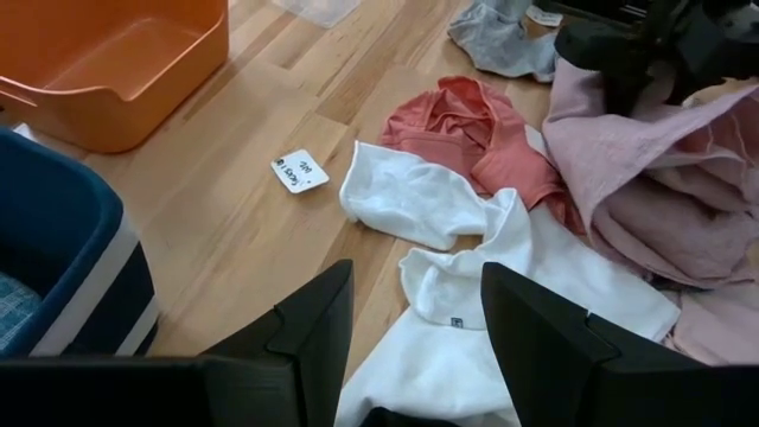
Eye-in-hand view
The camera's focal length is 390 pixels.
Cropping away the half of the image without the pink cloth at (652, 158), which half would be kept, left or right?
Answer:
right
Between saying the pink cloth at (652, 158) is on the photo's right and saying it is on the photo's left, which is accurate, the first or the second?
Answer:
the first
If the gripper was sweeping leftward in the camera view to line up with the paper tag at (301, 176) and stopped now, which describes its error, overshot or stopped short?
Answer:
stopped short
